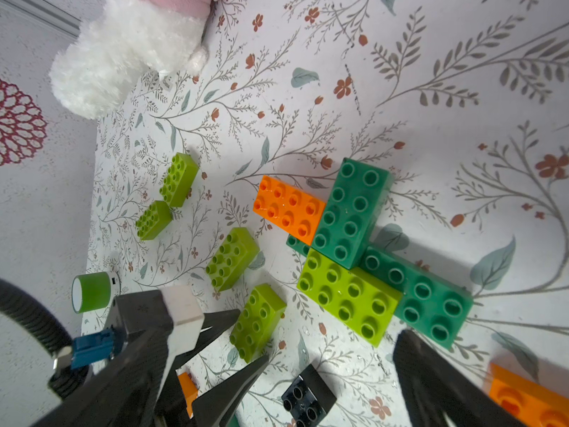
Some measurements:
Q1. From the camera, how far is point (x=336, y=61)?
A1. The camera is 20.9 centimetres from point (x=336, y=61).

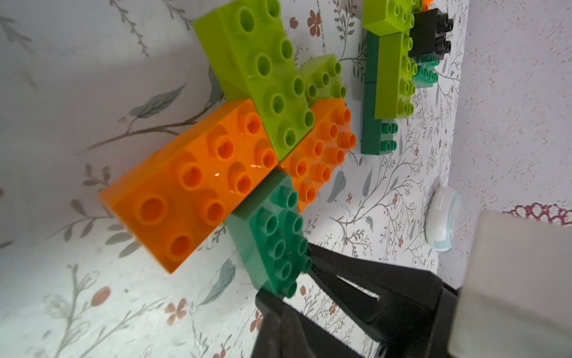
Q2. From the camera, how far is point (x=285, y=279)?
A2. The camera is 13.5 centimetres from point (x=285, y=279).

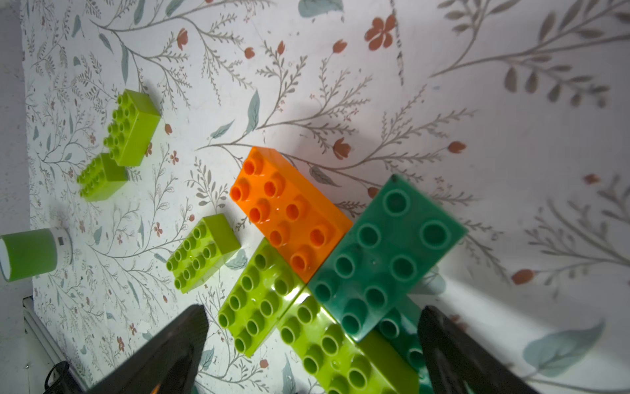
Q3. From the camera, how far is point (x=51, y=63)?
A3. The camera is 32.4 centimetres from point (x=51, y=63).

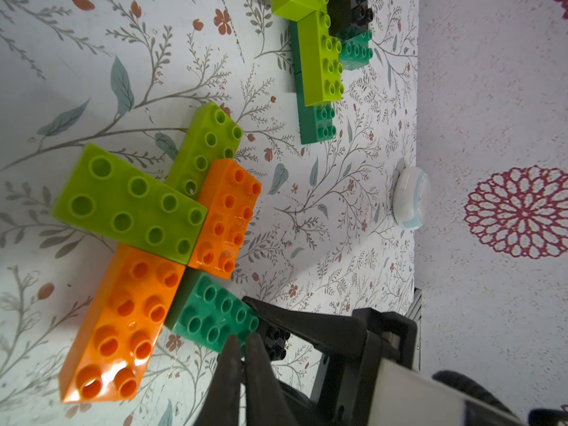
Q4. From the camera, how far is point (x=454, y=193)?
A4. The camera is 60.5 centimetres from point (x=454, y=193).

